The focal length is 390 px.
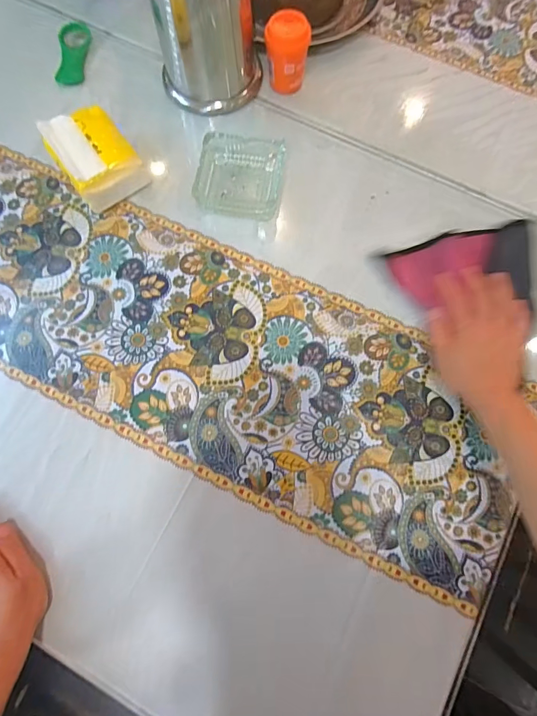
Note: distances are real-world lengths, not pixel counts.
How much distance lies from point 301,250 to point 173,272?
0.535 feet

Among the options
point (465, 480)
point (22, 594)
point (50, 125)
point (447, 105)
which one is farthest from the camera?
point (447, 105)

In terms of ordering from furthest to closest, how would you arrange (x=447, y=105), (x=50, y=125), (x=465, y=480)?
(x=447, y=105) → (x=50, y=125) → (x=465, y=480)

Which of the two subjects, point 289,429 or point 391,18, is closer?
point 289,429

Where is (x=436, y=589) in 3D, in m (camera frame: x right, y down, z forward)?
(0.171, 0.236, 0.397)

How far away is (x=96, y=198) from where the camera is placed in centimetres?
47.8

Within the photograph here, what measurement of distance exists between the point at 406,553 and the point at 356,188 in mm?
446

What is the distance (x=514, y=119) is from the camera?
22.02 inches

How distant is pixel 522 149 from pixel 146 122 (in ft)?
1.738

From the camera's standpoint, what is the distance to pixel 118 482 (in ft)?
1.384

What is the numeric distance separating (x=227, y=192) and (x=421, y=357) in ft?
1.056

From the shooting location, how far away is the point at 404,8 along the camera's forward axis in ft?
2.006

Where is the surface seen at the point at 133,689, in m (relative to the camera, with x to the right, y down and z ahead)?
(-0.127, 0.311, 0.365)

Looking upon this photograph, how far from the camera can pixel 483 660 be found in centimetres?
69.1

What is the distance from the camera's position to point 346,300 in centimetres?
47.8

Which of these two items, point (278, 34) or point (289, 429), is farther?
point (278, 34)

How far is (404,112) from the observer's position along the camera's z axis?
21.77 inches

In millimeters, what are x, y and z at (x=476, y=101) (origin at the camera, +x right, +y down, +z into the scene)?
(300, -371, 562)

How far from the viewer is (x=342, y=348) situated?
0.461 m

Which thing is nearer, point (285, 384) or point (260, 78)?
point (285, 384)

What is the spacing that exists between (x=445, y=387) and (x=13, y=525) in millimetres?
490

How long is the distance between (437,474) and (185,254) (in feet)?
1.297

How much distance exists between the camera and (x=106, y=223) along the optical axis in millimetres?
507
